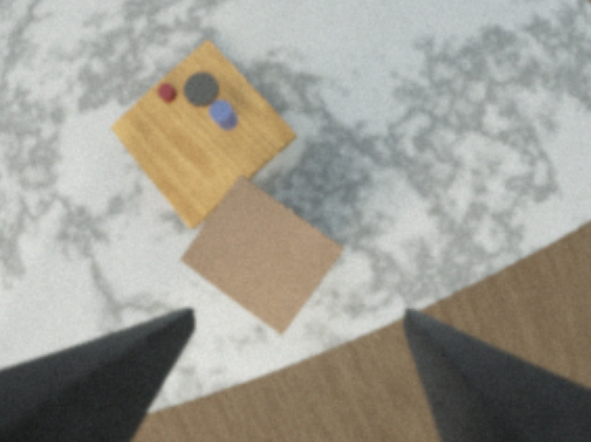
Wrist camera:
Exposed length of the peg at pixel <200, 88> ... 0.9 cm
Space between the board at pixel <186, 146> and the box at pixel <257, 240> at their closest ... 2.4 cm
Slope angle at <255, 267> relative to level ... 0 degrees
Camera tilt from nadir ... 4 degrees
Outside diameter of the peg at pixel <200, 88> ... 3.5 cm
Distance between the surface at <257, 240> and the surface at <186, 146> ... 18.7 cm
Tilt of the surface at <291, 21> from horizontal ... 0 degrees
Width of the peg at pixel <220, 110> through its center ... 2.0 cm
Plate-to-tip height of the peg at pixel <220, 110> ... 3.5 cm
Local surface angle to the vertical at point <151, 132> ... 90 degrees
